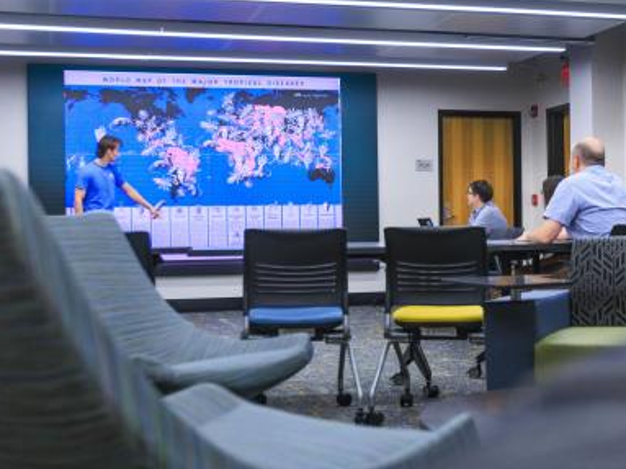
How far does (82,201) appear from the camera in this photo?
667 cm

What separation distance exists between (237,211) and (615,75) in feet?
12.2

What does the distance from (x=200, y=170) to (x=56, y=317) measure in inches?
316

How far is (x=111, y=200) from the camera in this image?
21.7 feet

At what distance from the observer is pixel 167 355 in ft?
7.05

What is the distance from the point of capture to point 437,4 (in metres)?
6.47

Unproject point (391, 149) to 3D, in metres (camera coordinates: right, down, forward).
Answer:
(0.79, -0.86, 9.19)

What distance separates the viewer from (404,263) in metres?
4.00

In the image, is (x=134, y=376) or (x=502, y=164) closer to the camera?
(x=134, y=376)

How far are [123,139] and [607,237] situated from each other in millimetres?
5749

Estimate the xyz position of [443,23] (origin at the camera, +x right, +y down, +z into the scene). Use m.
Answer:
(1.05, -1.69, 7.25)

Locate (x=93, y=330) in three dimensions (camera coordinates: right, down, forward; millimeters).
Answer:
(-176, 78, 743)

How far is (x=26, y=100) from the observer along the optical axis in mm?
8433

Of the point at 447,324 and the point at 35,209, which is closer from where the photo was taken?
the point at 35,209

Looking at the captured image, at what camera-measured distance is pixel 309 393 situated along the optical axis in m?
4.34

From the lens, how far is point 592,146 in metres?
4.46

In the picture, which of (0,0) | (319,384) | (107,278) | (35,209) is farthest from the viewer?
(0,0)

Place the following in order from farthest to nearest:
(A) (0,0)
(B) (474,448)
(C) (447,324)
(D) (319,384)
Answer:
(A) (0,0) → (D) (319,384) → (C) (447,324) → (B) (474,448)

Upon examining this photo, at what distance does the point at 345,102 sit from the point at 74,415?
8.47 m

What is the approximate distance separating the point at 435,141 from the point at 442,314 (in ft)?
18.6

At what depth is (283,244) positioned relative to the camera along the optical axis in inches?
159

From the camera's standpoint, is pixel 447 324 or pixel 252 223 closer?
pixel 447 324

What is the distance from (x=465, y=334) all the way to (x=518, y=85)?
20.5 ft
